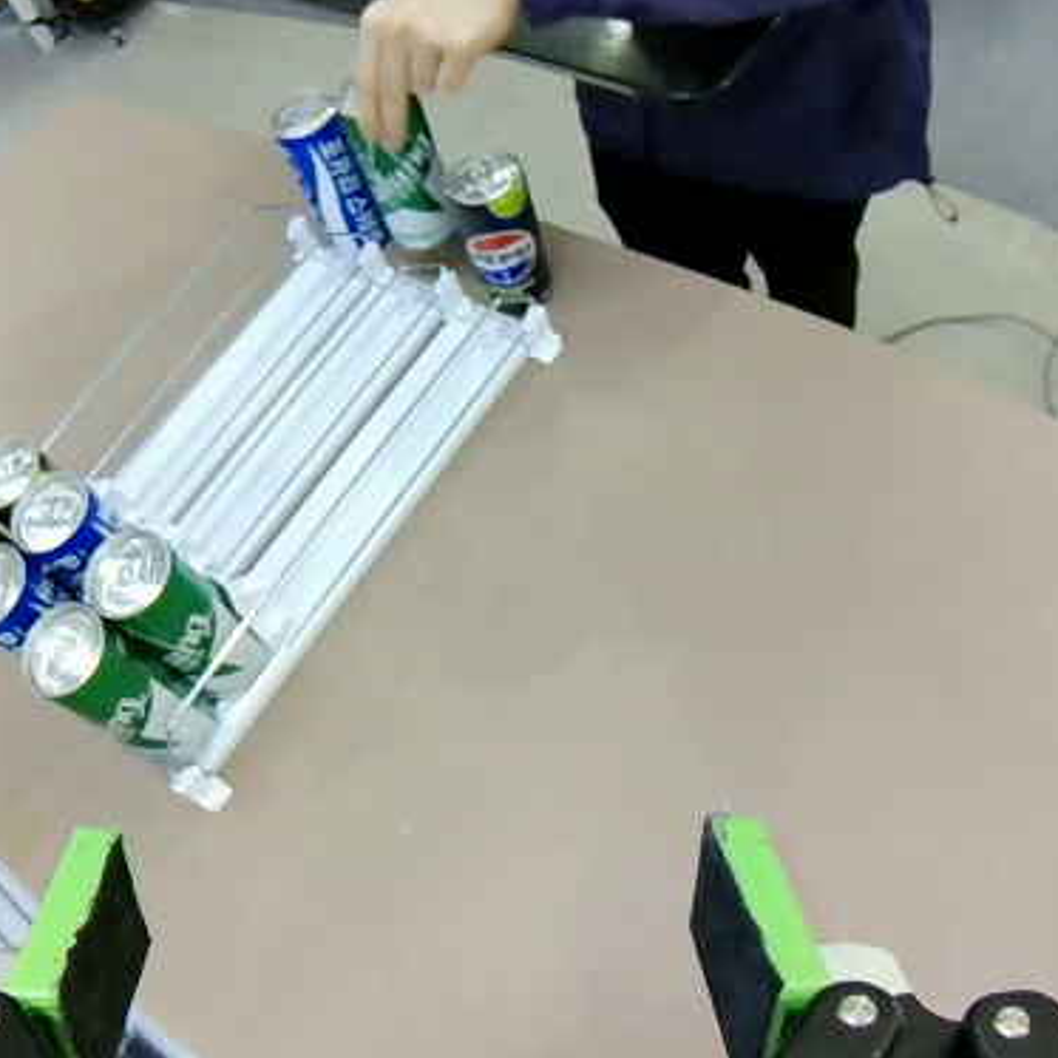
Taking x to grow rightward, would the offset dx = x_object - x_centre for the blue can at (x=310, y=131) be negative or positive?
Negative.
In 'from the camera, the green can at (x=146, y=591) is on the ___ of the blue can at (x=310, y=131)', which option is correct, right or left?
Left.
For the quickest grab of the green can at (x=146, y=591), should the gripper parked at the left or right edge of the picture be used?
Left.
